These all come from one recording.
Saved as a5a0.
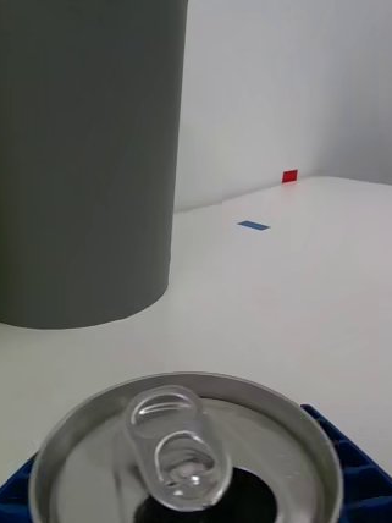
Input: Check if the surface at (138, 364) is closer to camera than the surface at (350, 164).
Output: Yes.
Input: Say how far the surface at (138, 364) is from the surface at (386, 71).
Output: 34.4 inches.
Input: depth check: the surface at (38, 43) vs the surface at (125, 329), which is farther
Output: The surface at (125, 329).
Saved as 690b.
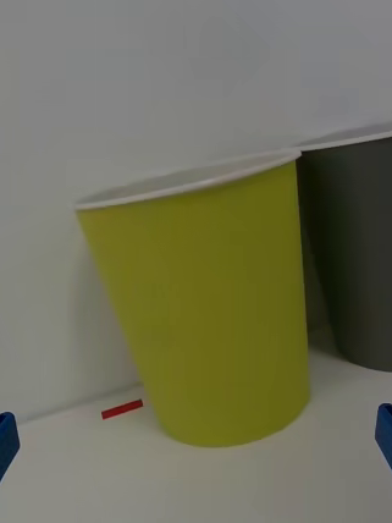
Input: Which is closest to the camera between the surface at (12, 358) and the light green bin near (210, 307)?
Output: The light green bin near (210, 307).
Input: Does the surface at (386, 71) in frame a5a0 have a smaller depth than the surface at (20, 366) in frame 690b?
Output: No.
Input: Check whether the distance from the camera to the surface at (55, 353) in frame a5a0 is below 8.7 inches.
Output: No.
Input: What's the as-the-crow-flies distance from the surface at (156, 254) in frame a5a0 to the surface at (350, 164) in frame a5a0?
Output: 26.7 inches.
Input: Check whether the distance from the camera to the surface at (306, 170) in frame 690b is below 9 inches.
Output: No.
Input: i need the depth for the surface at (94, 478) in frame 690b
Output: 16.3 inches.
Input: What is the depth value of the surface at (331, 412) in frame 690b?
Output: 16.7 inches.
